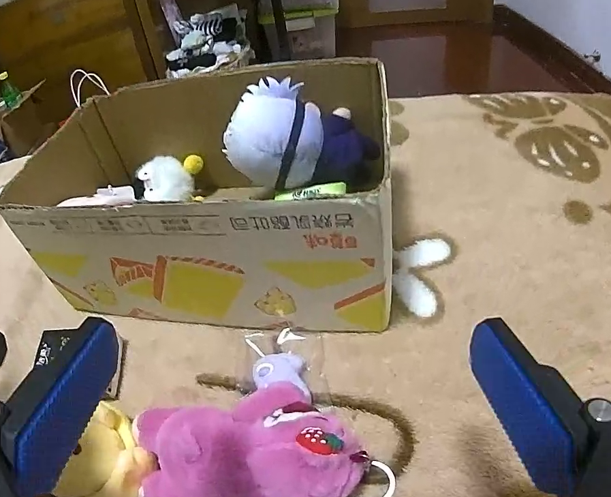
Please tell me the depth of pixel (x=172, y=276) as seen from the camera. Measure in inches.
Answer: About 9.2 inches
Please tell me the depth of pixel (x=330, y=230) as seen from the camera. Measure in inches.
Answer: About 7.3 inches
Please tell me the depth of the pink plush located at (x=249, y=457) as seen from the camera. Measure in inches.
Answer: About 6.5 inches
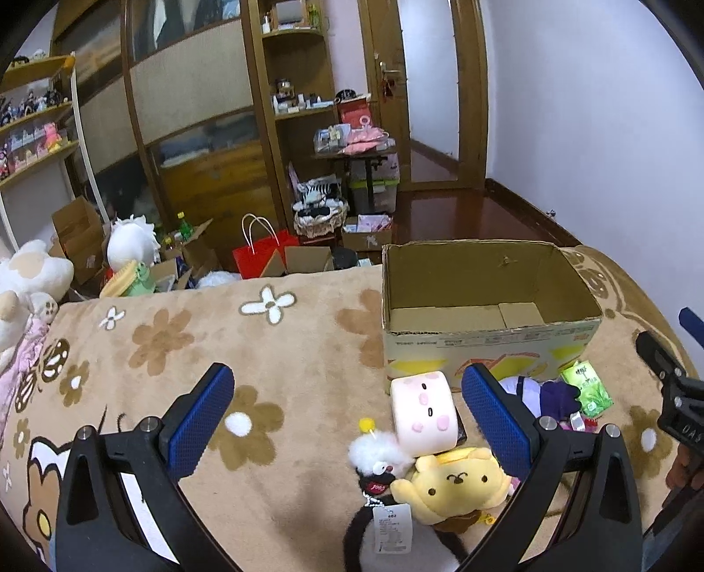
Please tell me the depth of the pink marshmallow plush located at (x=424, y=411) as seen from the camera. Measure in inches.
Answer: About 7.8 inches
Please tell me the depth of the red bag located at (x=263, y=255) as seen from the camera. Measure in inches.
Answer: About 34.3 inches
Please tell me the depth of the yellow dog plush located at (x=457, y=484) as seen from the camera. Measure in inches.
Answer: About 6.4 inches
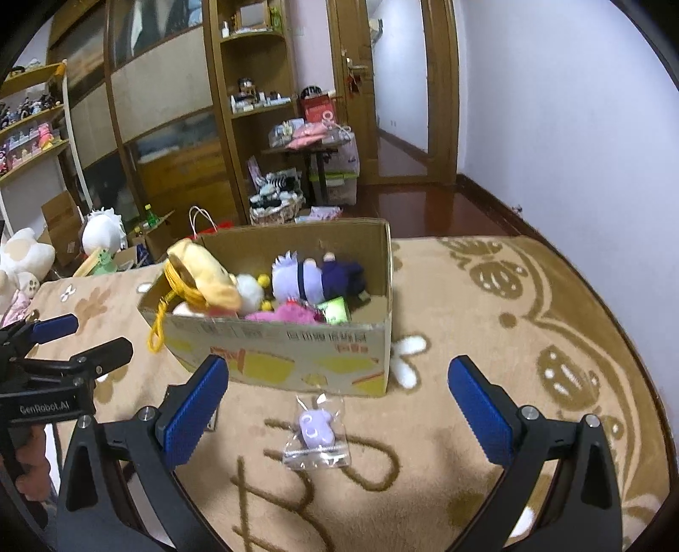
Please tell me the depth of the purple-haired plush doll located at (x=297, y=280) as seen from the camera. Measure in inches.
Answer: About 11.2 inches
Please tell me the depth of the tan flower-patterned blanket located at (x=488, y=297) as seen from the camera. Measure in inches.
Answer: About 12.0 inches
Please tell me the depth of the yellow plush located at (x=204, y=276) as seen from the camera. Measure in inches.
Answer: About 9.2 inches
